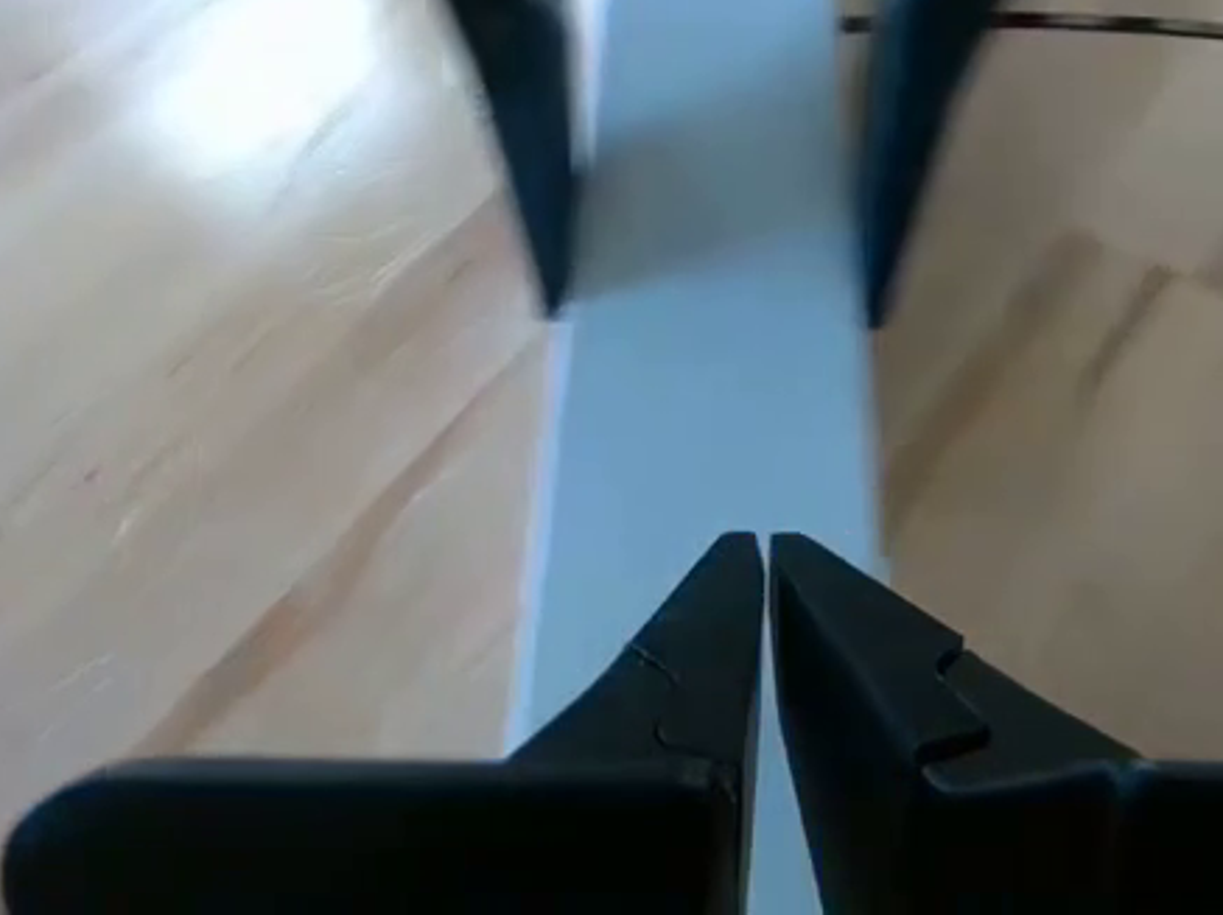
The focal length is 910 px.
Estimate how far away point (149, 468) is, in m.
0.219
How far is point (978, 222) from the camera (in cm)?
22.7
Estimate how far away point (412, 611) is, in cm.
19.3
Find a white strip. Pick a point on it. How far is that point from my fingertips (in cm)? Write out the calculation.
Where the fingertips would meet: at (757, 577), depth ≈ 11.0 cm
White strip: at (706, 440), depth ≈ 14.2 cm
Forward = object depth − fingertip depth = 14.2 − 11.0 = 3.2 cm
Right of the fingertips ≈ -0.5 cm
Down from the fingertips ≈ -1.6 cm
Straight-line distance = √(forward² + right² + down²) = √(3.2² + (-0.5)² + (-1.6)²) = 3.6 cm
